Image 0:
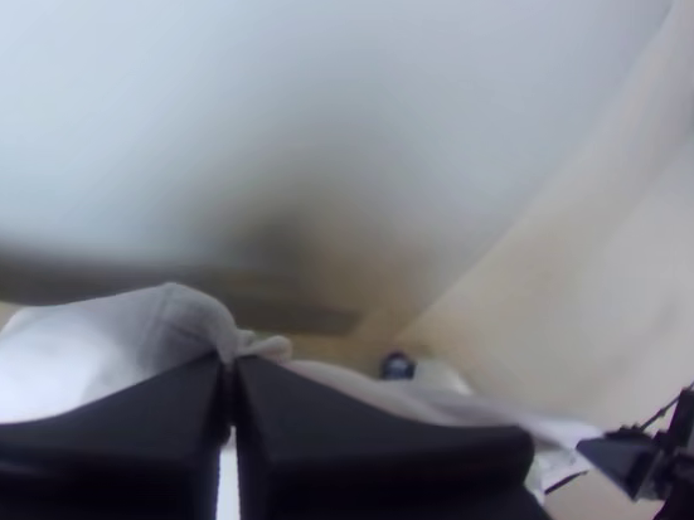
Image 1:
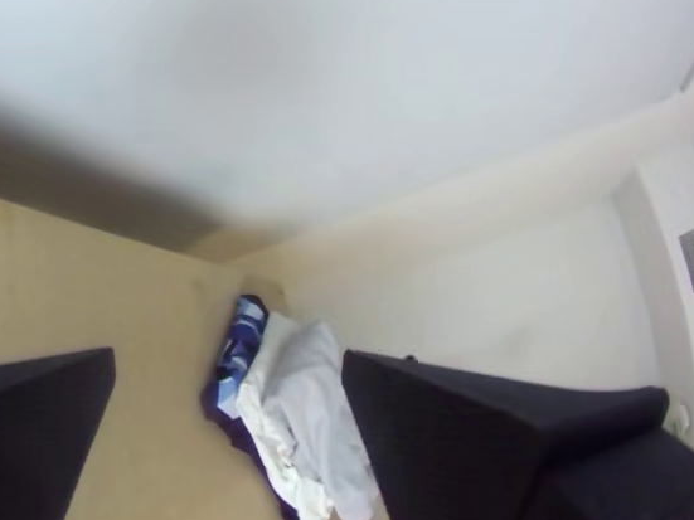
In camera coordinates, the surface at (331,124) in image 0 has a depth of 25.0 inches.
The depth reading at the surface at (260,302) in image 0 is 35.1 inches.
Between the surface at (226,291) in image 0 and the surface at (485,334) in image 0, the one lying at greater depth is the surface at (485,334) in image 0.
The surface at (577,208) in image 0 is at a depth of 42.7 inches.
